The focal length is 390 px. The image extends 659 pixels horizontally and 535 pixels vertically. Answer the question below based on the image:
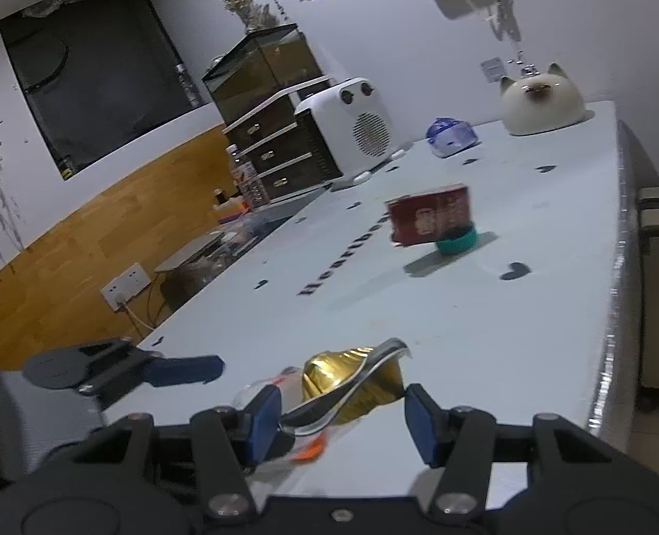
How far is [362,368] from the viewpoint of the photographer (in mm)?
139

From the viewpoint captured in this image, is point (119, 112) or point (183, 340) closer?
point (183, 340)

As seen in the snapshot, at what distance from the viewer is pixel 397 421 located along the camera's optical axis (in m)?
0.236

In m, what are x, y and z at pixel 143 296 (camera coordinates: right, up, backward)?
(-0.638, -0.089, -1.223)

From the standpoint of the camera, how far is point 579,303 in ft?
0.781

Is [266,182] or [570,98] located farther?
[266,182]

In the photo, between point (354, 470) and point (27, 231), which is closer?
point (354, 470)

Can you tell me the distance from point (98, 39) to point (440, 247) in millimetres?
1606

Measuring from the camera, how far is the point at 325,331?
0.387 meters

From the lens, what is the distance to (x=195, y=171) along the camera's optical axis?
137.8 centimetres

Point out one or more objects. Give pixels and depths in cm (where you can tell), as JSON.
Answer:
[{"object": "teal lid", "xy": [457, 240], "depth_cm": 39.1}, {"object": "cat-shaped white pot", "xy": [540, 102], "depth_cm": 59.8}, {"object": "white heater", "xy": [353, 131], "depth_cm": 87.8}, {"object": "clear wrapper", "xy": [285, 394]}, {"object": "crumpled gold foil cup", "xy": [331, 371], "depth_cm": 14.2}, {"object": "dark red packet", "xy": [428, 214], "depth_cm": 38.4}]

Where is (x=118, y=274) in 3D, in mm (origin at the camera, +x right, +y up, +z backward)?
(-710, -11, -1168)

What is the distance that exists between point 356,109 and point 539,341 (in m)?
0.783

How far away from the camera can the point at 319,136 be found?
85.4 centimetres

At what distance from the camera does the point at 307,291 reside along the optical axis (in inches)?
19.54

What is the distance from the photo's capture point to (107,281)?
1.143 metres

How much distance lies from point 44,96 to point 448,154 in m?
1.385

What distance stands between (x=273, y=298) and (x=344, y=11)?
0.881 metres
